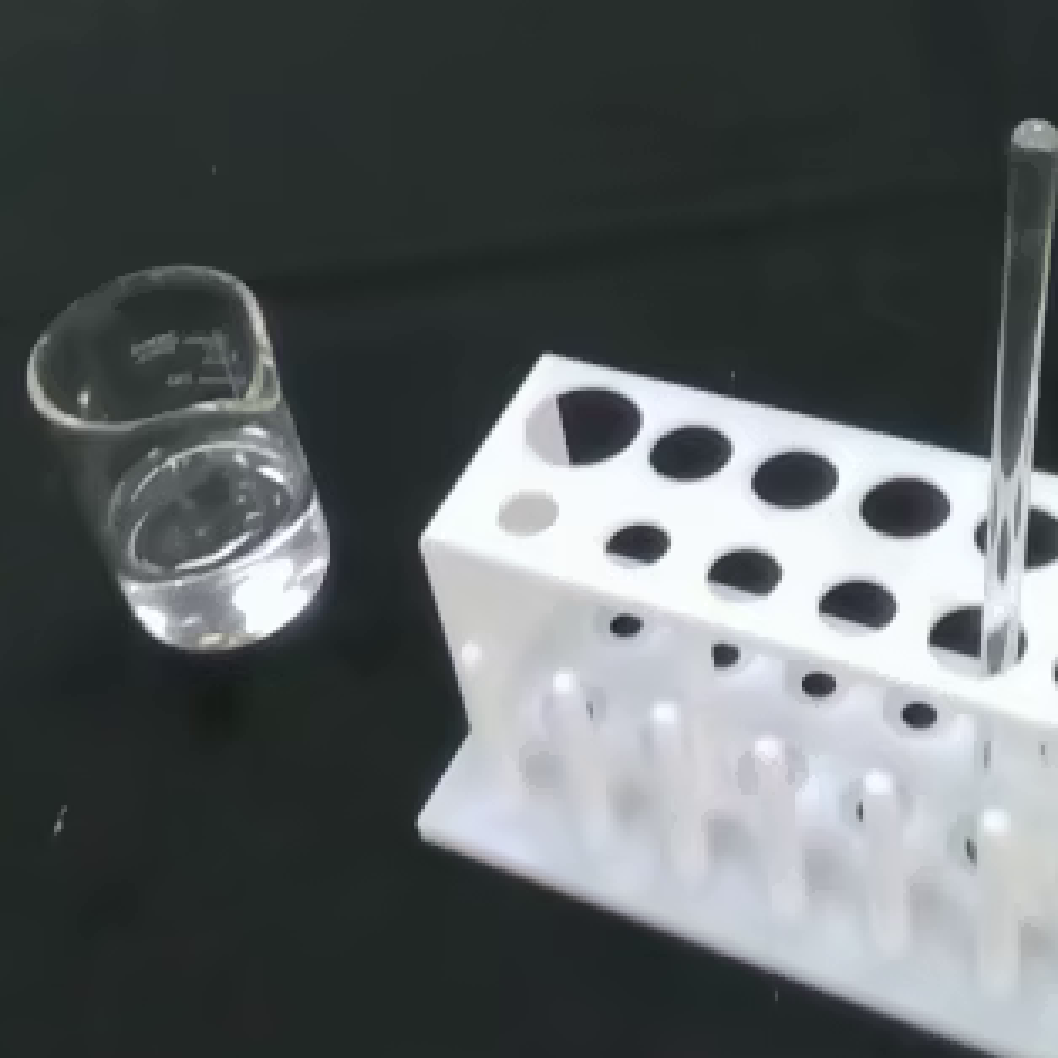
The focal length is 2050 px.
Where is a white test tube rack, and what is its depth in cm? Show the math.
Location: (726, 695)
Edge pixels: (836, 992), (965, 455)
Apparent span = √((965 − 836)² + (992 − 455)²) = 552 px
Physical span ≈ 13.4 cm
Distance = focal length × physical span / apparent span = 2050 × 13.4 / 552 = 49.8 cm
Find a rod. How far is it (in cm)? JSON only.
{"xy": [1032, 146], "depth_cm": 34.9}
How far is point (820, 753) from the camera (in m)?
0.54
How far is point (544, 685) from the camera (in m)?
0.53
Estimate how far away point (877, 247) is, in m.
0.71
